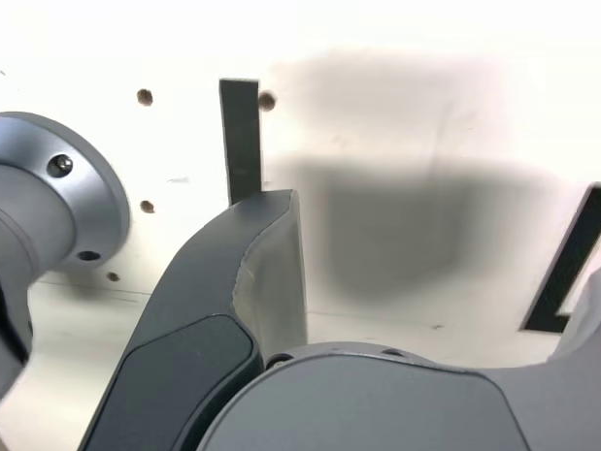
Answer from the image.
Looking at the surface at (51, 193) and the surface at (227, 379), the one further back is the surface at (51, 193).
The distance separating the surface at (35, 443) and the surface at (118, 110) is roughly 41.6 cm.
In this photo, of the surface at (35, 443) and the surface at (393, 343), the one closer to the camera is the surface at (393, 343).
